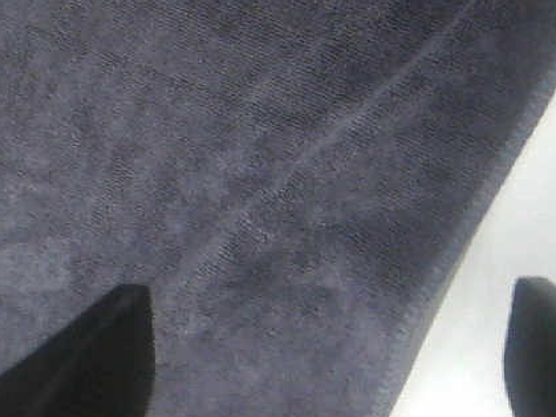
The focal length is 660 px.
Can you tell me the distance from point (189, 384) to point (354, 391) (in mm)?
64

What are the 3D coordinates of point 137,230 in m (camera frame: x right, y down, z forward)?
(-0.053, 0.008, 0.260)

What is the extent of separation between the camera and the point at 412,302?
21.5 cm

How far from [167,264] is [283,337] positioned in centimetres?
5.2

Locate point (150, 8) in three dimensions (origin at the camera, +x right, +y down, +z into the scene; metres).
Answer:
(-0.047, -0.074, 0.246)

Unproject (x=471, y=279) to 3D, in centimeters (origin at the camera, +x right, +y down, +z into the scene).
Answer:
(6.5, 2.4, 22.3)

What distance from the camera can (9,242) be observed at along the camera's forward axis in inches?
10.80

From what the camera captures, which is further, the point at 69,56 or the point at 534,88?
the point at 69,56

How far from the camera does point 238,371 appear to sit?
0.827 feet

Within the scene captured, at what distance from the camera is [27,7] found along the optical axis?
0.264m

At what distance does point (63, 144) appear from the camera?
0.262 metres

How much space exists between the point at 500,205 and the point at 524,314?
115 millimetres

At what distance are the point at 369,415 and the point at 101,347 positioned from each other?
0.152 metres

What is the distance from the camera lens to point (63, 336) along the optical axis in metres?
0.099

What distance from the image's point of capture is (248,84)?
23.5 cm

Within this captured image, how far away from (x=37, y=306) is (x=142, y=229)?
0.185 feet

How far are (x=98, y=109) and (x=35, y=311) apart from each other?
0.086 metres

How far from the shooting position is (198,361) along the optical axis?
257 mm

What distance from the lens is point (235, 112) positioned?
0.780 feet

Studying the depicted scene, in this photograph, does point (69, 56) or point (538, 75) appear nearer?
point (538, 75)
